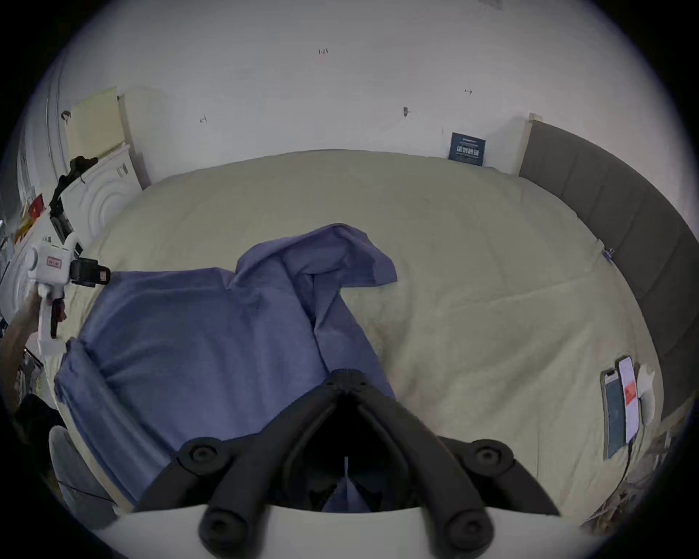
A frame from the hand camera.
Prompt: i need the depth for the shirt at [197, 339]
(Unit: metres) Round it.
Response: 0.18 metres.

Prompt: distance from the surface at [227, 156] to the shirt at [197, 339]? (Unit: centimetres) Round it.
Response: 105 centimetres.

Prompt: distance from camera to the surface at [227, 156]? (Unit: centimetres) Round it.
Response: 82 centimetres.

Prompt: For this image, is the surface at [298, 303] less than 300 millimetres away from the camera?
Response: Yes.

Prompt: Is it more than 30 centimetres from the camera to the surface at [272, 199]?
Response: Yes.

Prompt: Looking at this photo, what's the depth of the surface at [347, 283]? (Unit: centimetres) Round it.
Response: 23 centimetres.

